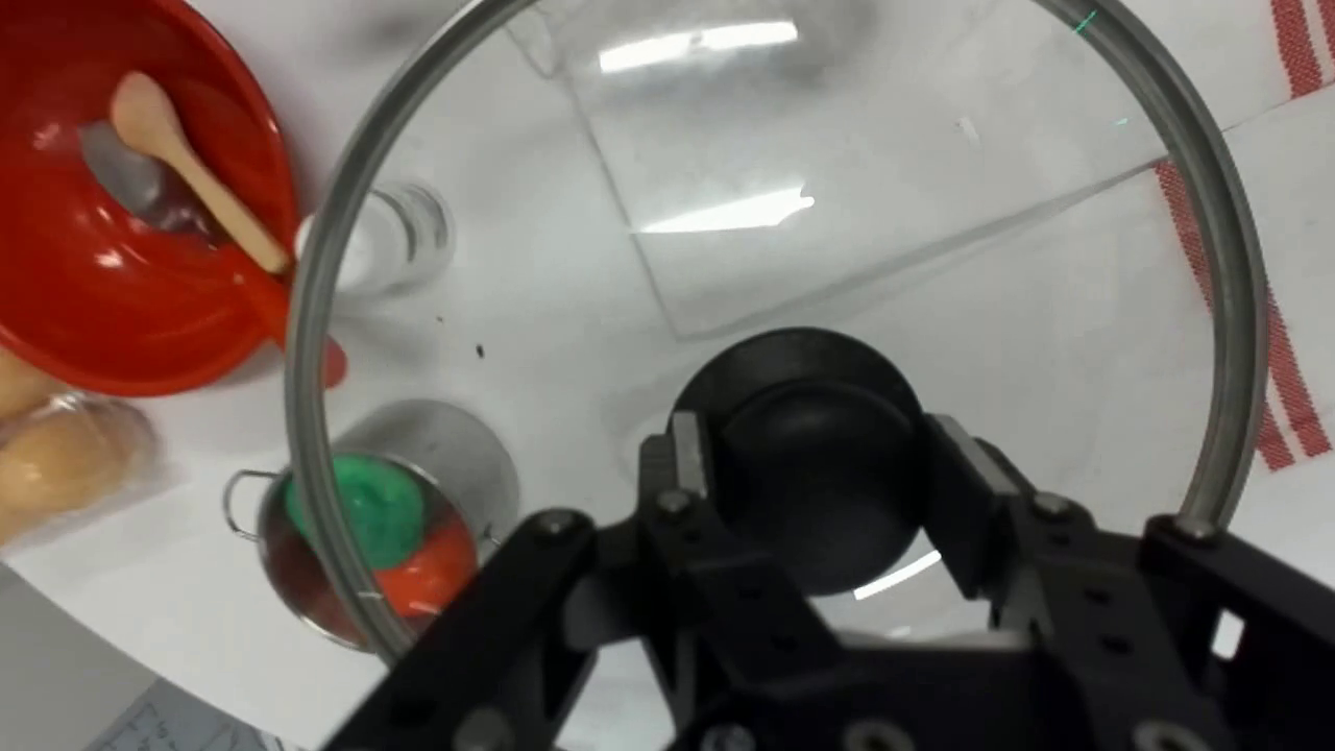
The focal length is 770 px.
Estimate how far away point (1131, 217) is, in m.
0.31
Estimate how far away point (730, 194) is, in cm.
32.0
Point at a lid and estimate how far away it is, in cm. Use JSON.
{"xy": [915, 175], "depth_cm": 31.1}
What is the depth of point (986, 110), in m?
0.30
